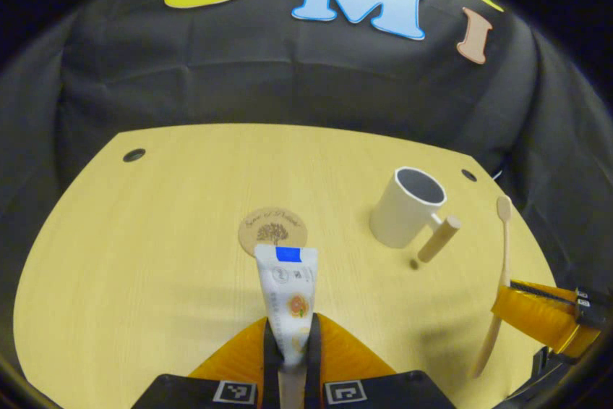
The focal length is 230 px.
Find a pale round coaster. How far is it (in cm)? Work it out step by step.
Pixel: (271, 226)
Endpoints: (238, 235), (303, 223)
Size in the image = sqrt((303 - 238)**2 + (235 - 223)**2) = 66 px
True size ~ 9.8 cm
Distance = focal length * true size / size in the image = 230 * 9.8 / 66 = 34.2 cm
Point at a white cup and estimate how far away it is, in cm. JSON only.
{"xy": [412, 200], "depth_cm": 27.0}
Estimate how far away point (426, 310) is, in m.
0.270
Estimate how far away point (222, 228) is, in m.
0.329
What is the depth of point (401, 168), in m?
0.304
